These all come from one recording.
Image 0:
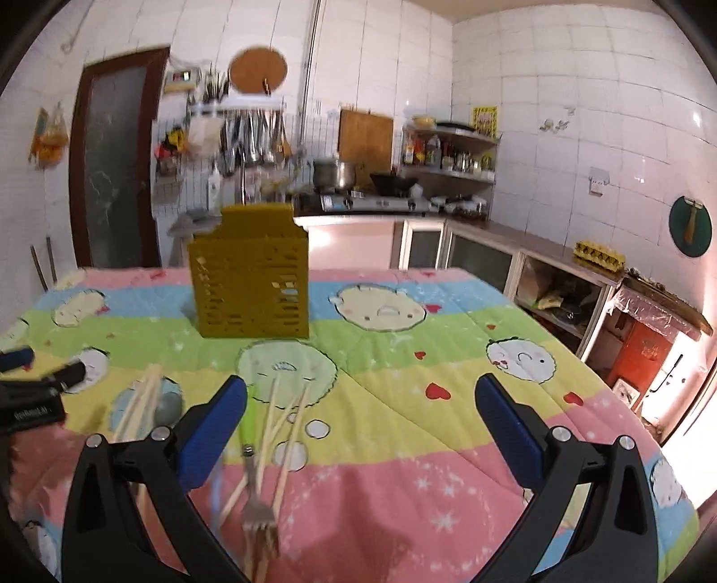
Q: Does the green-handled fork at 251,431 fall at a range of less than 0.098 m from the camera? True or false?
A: false
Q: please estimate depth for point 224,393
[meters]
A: about 0.089 m
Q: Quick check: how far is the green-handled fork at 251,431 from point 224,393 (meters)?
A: about 0.153 m
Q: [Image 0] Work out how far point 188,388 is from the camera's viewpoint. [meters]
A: about 0.241 m
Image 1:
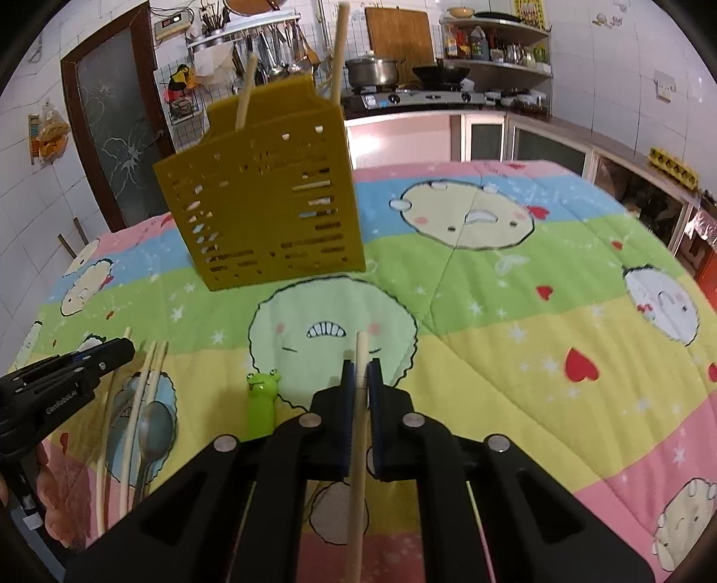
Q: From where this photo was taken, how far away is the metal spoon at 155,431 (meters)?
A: about 0.129 m
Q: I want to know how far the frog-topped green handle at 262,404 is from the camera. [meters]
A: about 0.141 m
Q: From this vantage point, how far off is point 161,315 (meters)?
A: about 0.218 m
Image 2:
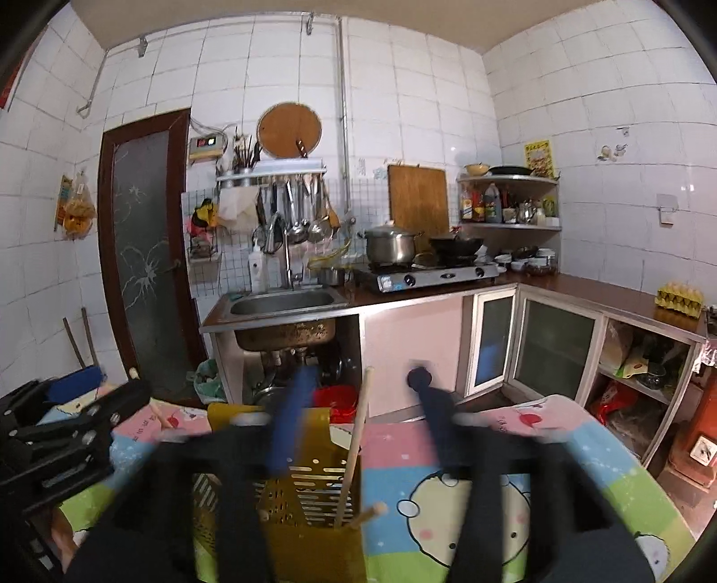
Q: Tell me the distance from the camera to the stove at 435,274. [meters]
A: about 1.245 m
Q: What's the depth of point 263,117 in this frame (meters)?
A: about 1.274 m
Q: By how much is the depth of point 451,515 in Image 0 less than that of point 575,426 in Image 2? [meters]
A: 0.137 m
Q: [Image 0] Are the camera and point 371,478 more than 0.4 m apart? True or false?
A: false
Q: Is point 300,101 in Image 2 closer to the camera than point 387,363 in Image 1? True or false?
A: false
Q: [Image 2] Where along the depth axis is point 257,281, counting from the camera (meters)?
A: about 1.417 m
